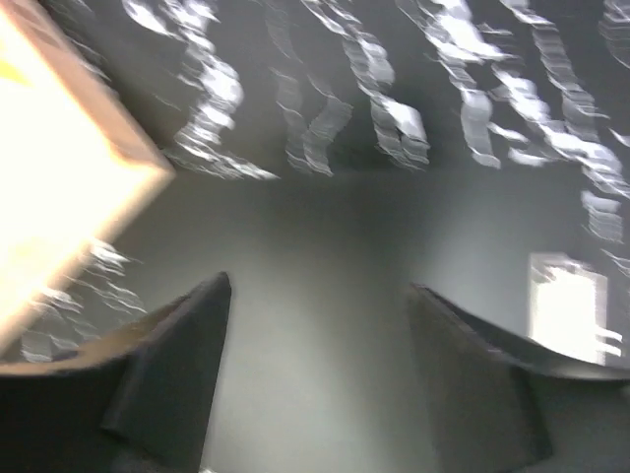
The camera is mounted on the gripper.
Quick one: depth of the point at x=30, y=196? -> Close to 29.1 cm.
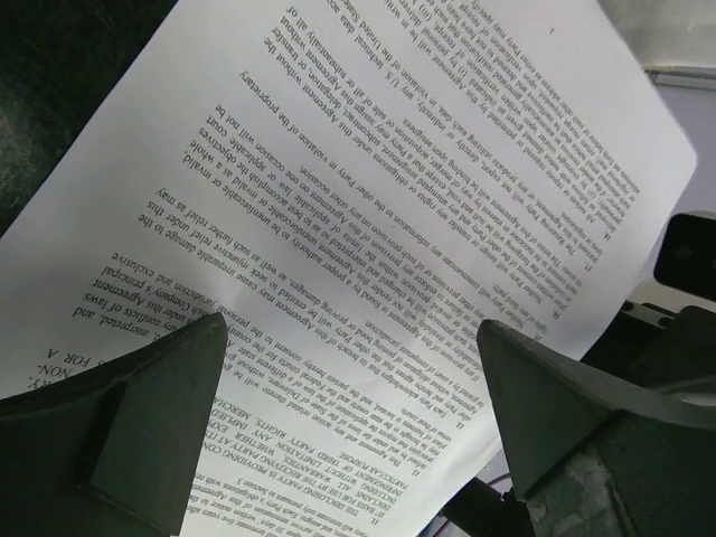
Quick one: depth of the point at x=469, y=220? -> Close to 17.3 cm.
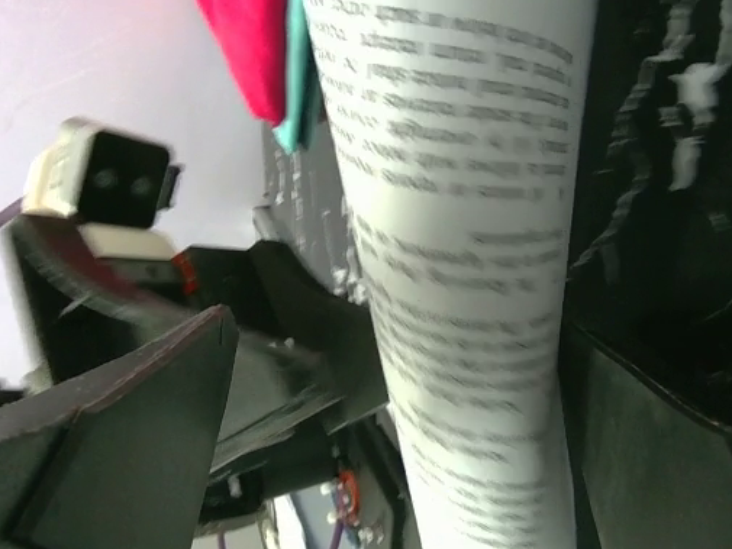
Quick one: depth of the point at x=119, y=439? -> Close to 9.2 cm.
